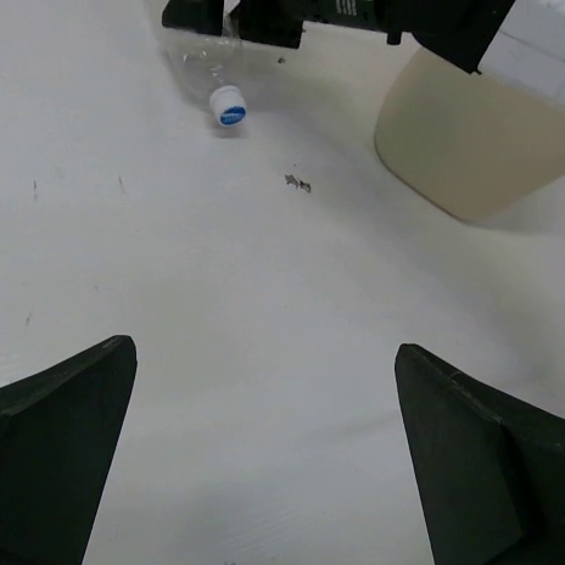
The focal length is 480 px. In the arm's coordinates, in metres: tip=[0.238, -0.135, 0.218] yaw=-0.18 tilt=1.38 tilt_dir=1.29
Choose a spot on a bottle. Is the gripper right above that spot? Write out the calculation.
Bottle: at (207, 63)
Going straight down, the gripper lands at: (131, 447)
Gap right in the picture ≈ 0.015 m
Gap up in the picture ≈ 0.374 m
Picture right, in the arm's axes = (cos(yaw), sin(yaw)) = (cos(-0.18), sin(-0.18)) = (0.984, -0.179)
Picture up, in the arm's axes = (-sin(yaw), cos(yaw)) = (0.179, 0.984)
Move = gap right * picture right + gap up * picture up = 0.015 * (0.984, -0.179) + 0.374 * (0.179, 0.984) = (0.082, 0.365) m
New position = tip + move = (0.238, -0.135) + (0.082, 0.365) = (0.320, 0.230) m
Distance to move = sqrt(0.082^2 + 0.365^2) = 0.374 m
Lined up (within 0.02 m)? 0.374 >= 0.02, so no
